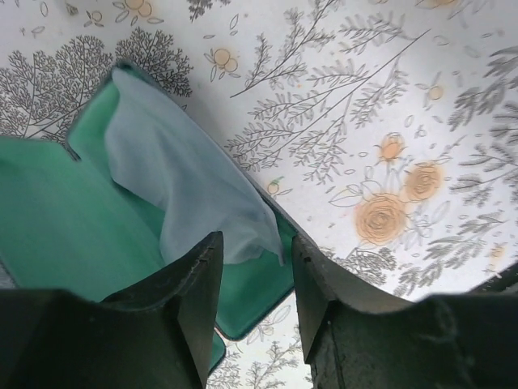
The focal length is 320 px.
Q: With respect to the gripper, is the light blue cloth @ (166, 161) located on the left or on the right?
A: Hmm, left.
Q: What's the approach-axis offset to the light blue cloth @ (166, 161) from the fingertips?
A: Looks like 5.2 cm.
